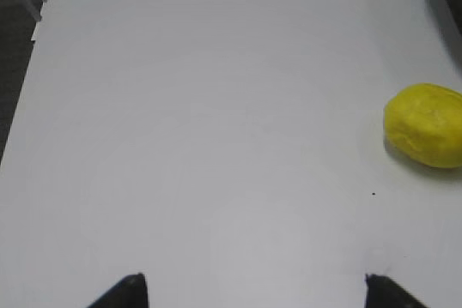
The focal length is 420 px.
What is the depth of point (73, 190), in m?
0.401
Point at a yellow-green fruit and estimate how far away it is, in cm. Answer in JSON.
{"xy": [436, 126], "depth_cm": 33.3}
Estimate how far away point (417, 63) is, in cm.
42.6
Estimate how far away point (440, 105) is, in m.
0.337
